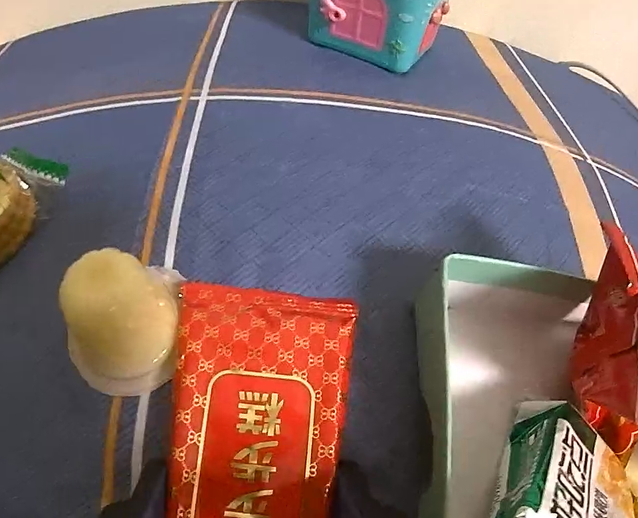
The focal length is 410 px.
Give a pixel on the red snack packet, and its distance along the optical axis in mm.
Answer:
(256, 443), 104 mm

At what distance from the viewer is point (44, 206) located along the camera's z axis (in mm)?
150

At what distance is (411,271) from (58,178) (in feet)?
0.48

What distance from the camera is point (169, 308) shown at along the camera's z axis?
12.0cm

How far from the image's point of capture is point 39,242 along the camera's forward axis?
5.63 inches

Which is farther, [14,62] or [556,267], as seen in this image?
[14,62]

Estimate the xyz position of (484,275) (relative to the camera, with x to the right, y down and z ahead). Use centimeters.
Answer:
(5.7, 0.3, 13.2)

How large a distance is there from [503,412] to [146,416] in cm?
12.3

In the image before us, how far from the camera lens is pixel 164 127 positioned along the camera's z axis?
183 millimetres

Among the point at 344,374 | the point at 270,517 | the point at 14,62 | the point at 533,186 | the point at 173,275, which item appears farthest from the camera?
the point at 14,62

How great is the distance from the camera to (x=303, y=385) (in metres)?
0.12

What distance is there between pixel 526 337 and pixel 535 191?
0.297 feet

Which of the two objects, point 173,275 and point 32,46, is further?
point 32,46

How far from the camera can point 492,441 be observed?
12.2cm

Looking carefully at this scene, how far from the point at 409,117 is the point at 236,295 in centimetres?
14.2

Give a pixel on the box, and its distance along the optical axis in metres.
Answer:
(435, 317), 0.123 metres

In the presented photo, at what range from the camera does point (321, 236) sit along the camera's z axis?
157 mm

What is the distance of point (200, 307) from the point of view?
12.4 centimetres

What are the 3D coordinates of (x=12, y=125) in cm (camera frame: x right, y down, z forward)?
(-17.2, -9.4, 18.5)
